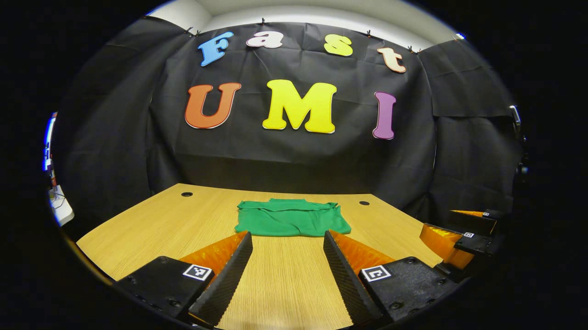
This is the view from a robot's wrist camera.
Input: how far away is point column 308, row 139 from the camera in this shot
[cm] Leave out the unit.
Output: 65.9
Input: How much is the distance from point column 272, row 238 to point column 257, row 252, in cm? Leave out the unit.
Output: 7.3
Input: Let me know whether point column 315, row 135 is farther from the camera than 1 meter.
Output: No
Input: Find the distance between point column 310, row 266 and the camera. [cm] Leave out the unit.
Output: 24.2
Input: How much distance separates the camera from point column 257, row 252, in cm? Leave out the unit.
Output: 28.0
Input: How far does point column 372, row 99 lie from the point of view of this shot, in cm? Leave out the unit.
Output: 63.6
